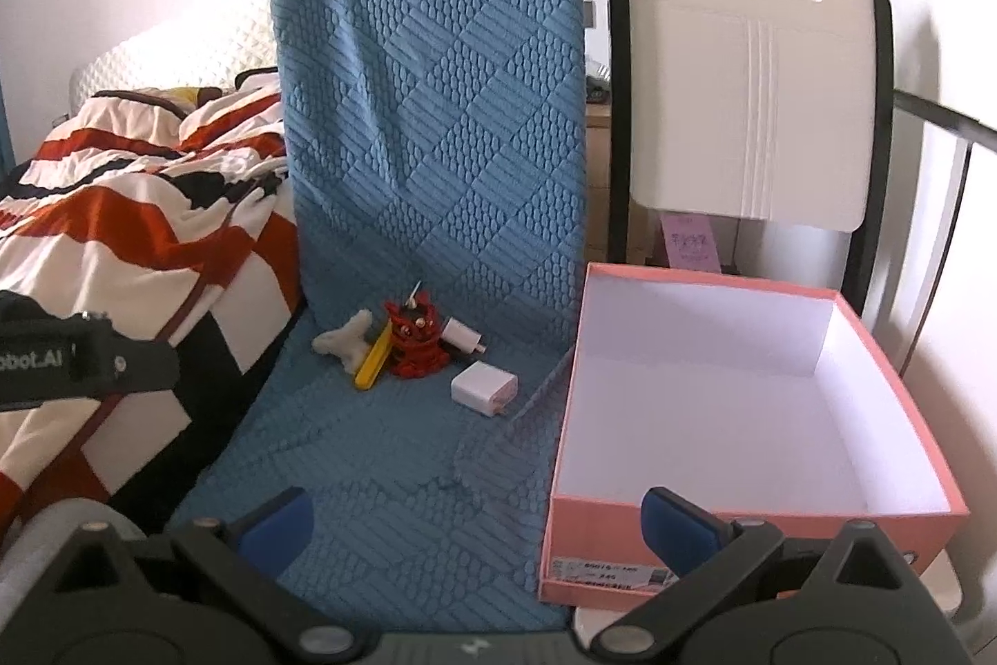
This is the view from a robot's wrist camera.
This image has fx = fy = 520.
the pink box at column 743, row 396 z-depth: 50.1 cm.
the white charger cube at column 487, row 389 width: 6.0 cm.
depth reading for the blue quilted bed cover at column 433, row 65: 45.0 cm.
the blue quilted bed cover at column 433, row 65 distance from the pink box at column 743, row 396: 47.3 cm.
